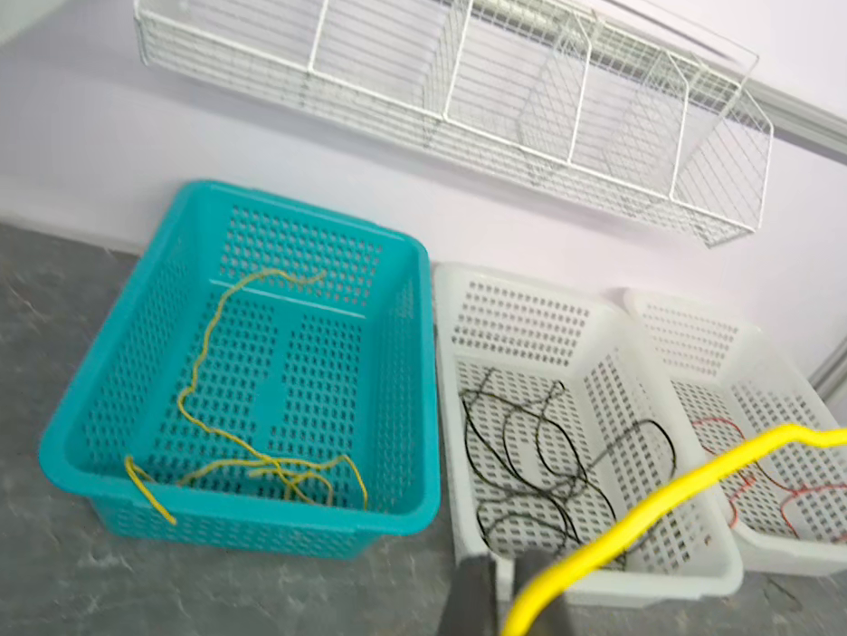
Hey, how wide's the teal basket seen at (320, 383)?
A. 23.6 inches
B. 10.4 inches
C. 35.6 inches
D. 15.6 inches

B.

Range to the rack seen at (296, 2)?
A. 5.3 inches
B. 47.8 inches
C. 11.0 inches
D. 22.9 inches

D.

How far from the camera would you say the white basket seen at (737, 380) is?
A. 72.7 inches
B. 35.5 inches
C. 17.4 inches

B.

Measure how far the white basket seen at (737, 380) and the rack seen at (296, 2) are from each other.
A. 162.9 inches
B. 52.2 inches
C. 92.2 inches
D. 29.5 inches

D.

